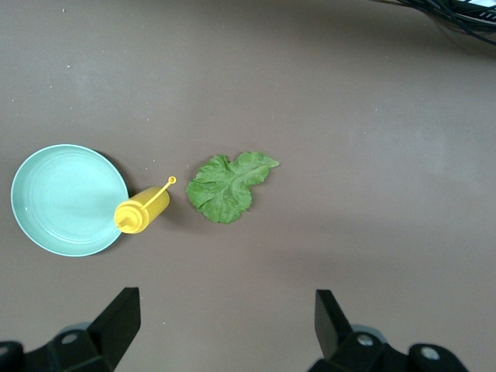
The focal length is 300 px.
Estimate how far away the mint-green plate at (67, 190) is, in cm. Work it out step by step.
Physical size: about 19.5 cm
Opposite edges: (56, 252), (80, 147)
Size in the image = sqrt((80 - 56)^2 + (252 - 147)^2) = 108 px
Depth = focal length * physical size / size in the image = 300 * 19.5 / 108 = 54.2 cm
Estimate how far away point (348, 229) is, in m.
0.577
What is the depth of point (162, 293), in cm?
57.5
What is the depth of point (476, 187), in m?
0.579
